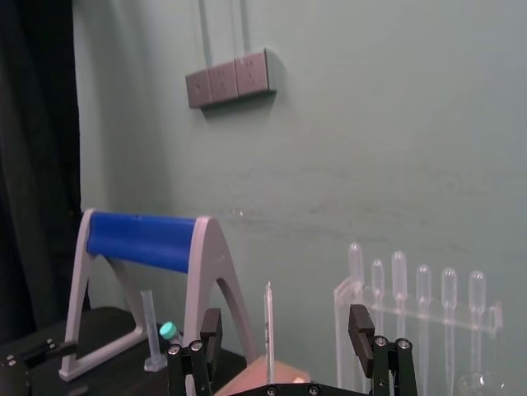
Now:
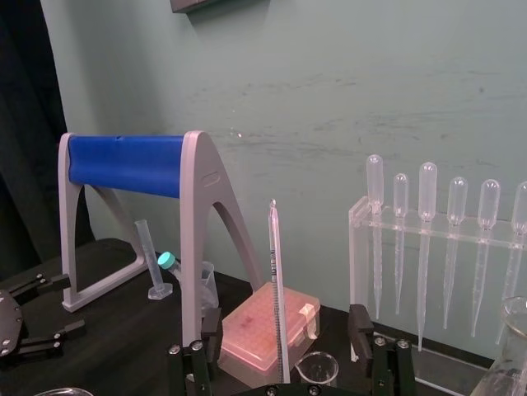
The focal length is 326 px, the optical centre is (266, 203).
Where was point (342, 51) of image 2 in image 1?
[333, 148]
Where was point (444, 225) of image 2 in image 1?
[415, 306]
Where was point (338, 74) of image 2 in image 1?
[330, 166]
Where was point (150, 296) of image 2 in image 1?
[146, 367]
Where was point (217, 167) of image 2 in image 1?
[222, 247]
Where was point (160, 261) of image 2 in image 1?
[162, 331]
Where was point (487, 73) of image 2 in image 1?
[454, 173]
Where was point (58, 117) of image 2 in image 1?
[75, 188]
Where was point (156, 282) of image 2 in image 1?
[154, 353]
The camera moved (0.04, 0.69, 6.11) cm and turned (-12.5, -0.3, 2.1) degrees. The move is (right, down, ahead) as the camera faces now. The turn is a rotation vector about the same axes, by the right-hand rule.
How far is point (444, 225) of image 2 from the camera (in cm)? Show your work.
Same point in image 1: (415, 306)
Lens distortion: small
With the camera's turn undone = (415, 306) rotated by (12.5, 0.3, -2.1) degrees = (413, 227)
Shift in x = 413 - 444 = -31 px
Pixels from centre = 413 - 266 = 147 px
Depth = (focal length * move right - pixels from centre * move ahead) / shift = (326 * 0.04 - 147 * 6.11) / (-31) = (13.04 - 898.17) / (-31) = -885.13 / (-31) = 28.6 cm
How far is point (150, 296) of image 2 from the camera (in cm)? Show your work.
Same point in image 1: (146, 367)
Lens distortion: small
With the camera's turn undone = (146, 367) rotated by (12.5, 0.3, -2.1) degrees = (162, 289)
Shift in x = 162 - 150 = 12 px
Pixels from centre = 162 - 266 = -104 px
Depth = (focal length * move right - pixels from centre * move ahead) / shift = (326 * 0.04 - (-104) * 6.11) / 12 = (13.04 - (-635.44)) / 12 = 648.48 / 12 = 54.0 cm
